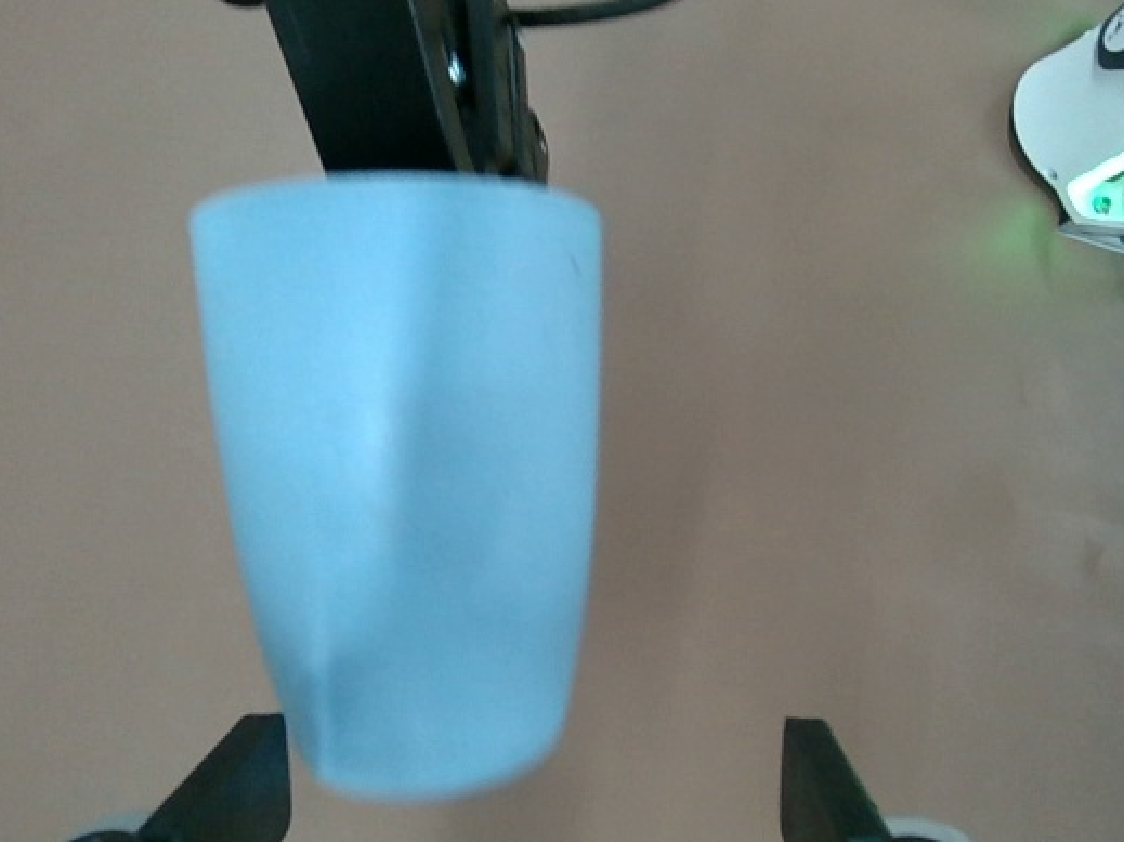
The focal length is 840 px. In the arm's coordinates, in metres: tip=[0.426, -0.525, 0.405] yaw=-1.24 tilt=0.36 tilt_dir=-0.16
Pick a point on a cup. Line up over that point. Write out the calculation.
Cup: pixel (408, 485)
Going straight down, the gripper lands at: (534, 768)
Error right in the image ≈ -0.025 m
Error up in the image ≈ 0.049 m
Image right, in the arm's axes = (cos(yaw), sin(yaw)) = (cos(-1.24), sin(-1.24)) = (0.325, -0.946)
Image up, in the arm's axes = (-sin(yaw), cos(yaw)) = (0.946, 0.325)
Move = error right × image right + error up × image up = -0.025 × (0.325, -0.946) + 0.049 × (0.946, 0.325) = (0.038, 0.040) m
Goal = tip + move = (0.426, -0.525) + (0.038, 0.040) = (0.464, -0.485) m
Distance to move = √(0.038² + 0.040²) = 0.055 m
Lined up before the move (within 0.02 m)? 0.055 ≥ 0.02, so no
